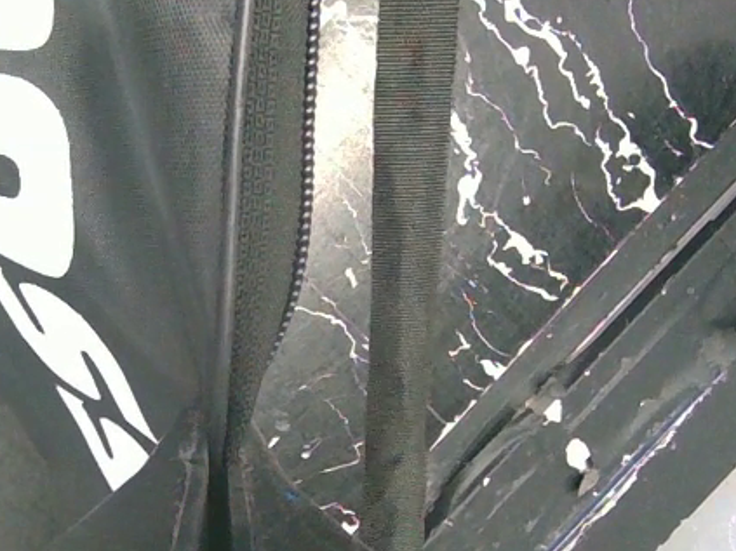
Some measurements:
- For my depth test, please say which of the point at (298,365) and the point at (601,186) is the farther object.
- The point at (601,186)
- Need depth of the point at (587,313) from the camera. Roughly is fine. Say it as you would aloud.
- Thirty-eight centimetres
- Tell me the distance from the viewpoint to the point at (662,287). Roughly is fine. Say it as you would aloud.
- Forty centimetres
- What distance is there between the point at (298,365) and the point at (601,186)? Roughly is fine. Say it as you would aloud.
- Sixteen centimetres
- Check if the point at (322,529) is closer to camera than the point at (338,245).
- Yes
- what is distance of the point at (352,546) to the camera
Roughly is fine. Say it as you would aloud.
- Eight centimetres
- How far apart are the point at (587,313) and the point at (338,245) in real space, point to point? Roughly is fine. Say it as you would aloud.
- Fourteen centimetres
